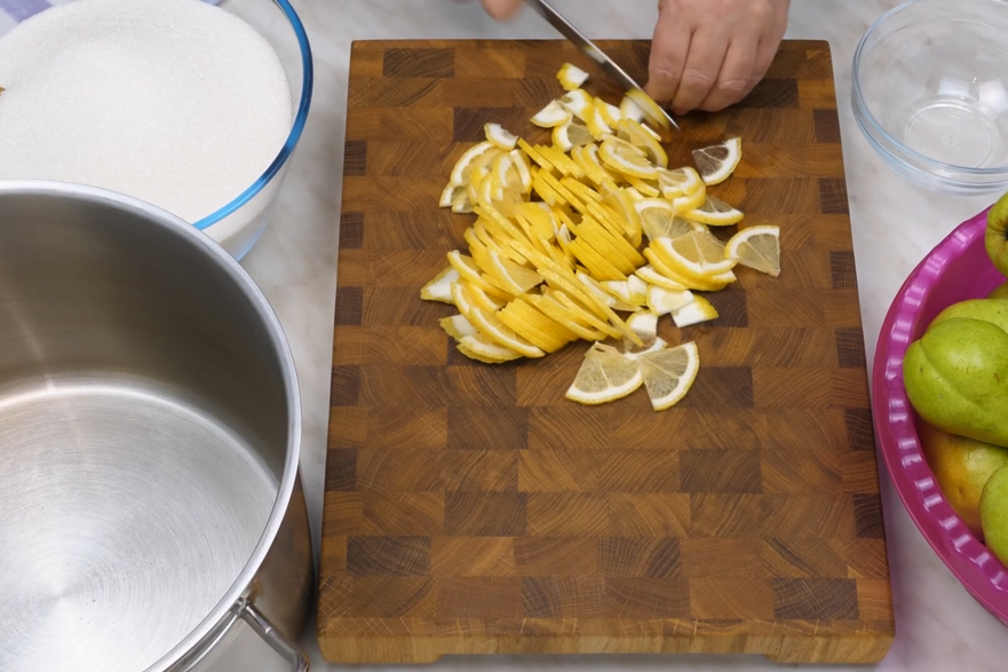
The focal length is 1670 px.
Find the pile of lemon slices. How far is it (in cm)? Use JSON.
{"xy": [592, 244], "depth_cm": 100.0}
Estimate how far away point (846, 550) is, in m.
0.92
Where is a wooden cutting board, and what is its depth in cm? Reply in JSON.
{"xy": [614, 476], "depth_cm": 94.1}
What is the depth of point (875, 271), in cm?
105.0
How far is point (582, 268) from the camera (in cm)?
100.8
